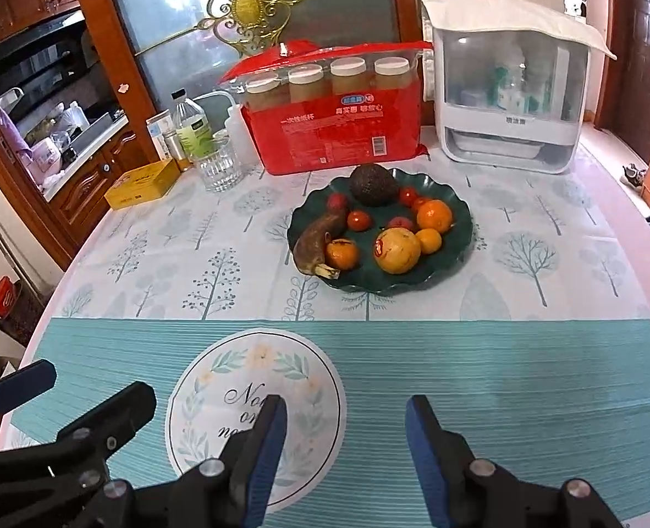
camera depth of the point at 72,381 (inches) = 15
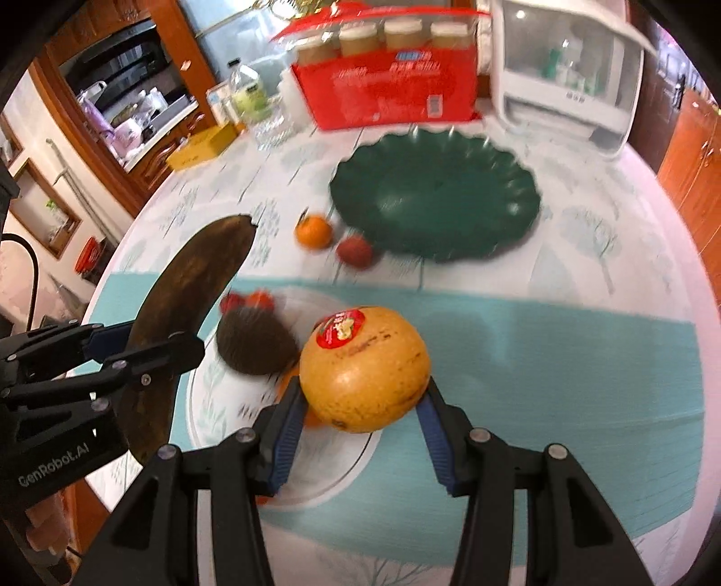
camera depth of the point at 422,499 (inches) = 6
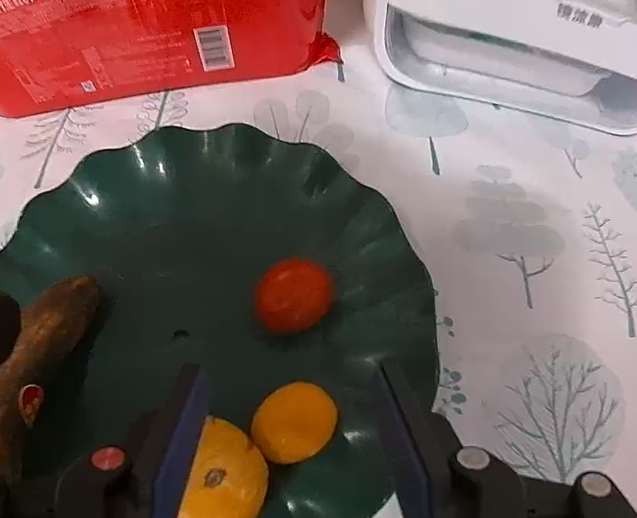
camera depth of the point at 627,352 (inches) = 8
